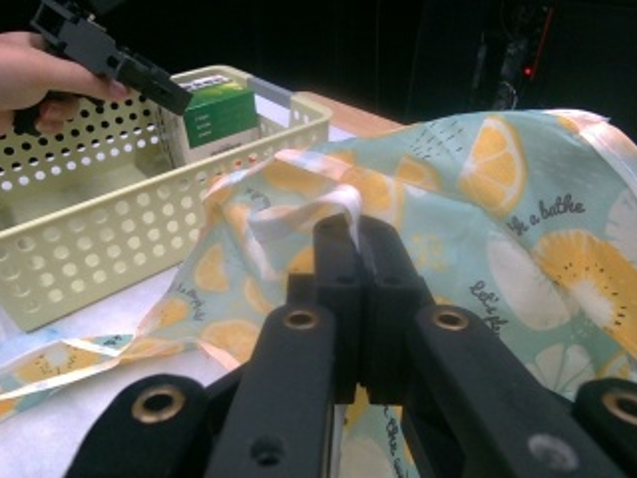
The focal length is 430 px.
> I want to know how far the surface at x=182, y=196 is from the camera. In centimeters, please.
approx. 31.2 centimeters
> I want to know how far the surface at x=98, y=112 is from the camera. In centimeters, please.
approx. 44.1 centimeters
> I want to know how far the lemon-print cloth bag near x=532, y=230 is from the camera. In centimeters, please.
approx. 14.0 centimeters
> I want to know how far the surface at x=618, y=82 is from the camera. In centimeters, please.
approx. 145.1 centimeters
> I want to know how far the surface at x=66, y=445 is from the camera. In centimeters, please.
approx. 23.1 centimeters
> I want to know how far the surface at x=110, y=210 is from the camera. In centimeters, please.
approx. 28.3 centimeters
